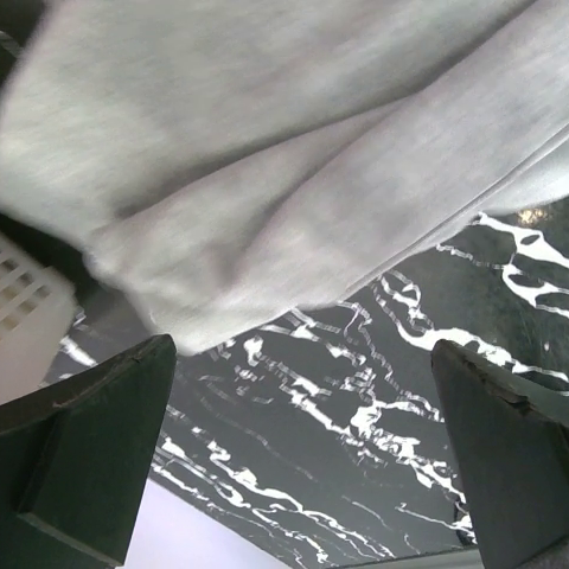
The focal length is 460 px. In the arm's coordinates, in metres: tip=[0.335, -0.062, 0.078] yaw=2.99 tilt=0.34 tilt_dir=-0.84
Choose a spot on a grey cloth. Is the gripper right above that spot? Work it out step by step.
Grey cloth: at (242, 157)
Where the gripper would land: (344, 246)
Gap right in the image ~ -0.044 m
Gap up in the image ~ 0.035 m
Image right, in the arm's axes = (cos(yaw), sin(yaw)) = (cos(2.99), sin(2.99)) = (-0.989, 0.151)
Image up, in the arm's axes = (-sin(yaw), cos(yaw)) = (-0.151, -0.989)
Move = gap right * image right + gap up * image up = -0.044 * (-0.989, 0.151) + 0.035 * (-0.151, -0.989) = (0.038, -0.041) m
Target = tip + move = (0.335, -0.062) + (0.038, -0.041) = (0.373, -0.103) m
Length of the move = sqrt(0.038**2 + (-0.041)**2) = 0.056 m
Lined up (within 0.02 m)? 0.056 >= 0.02, so no
